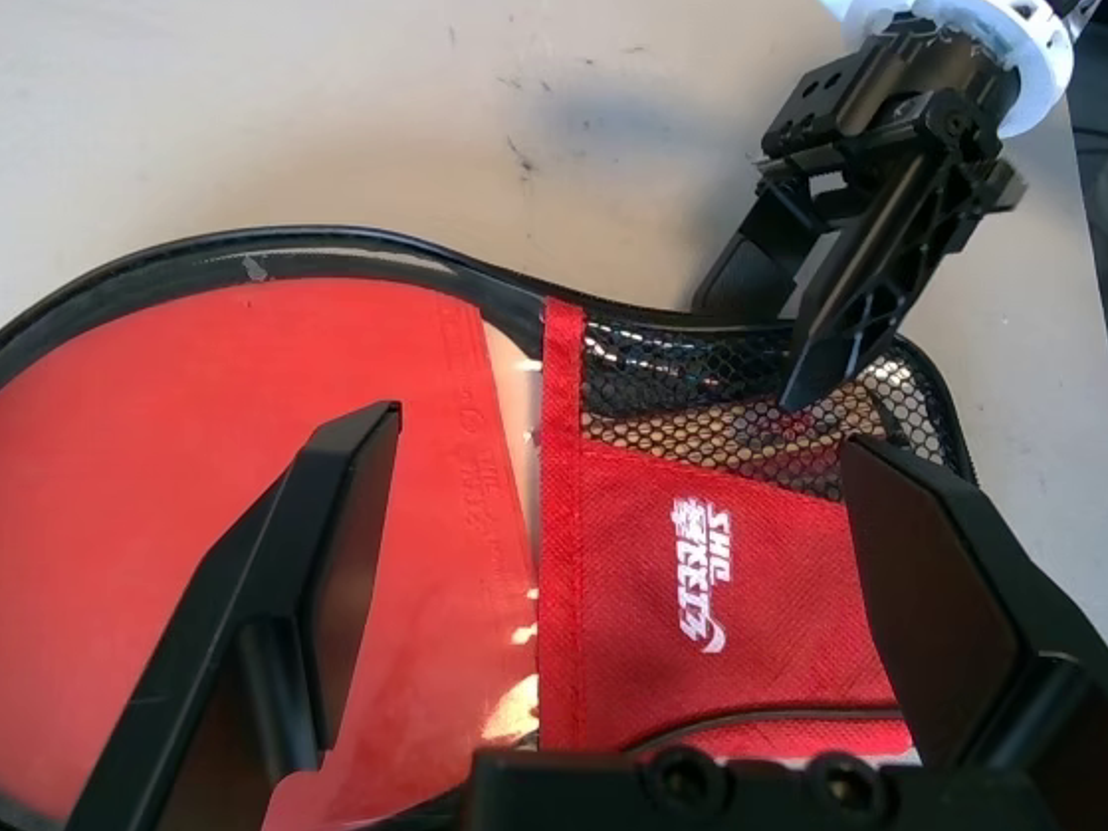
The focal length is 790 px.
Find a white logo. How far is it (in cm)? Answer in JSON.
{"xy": [702, 530], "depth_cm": 20.2}
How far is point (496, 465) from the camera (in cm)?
21.5
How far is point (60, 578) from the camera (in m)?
0.186
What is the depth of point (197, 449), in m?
0.207
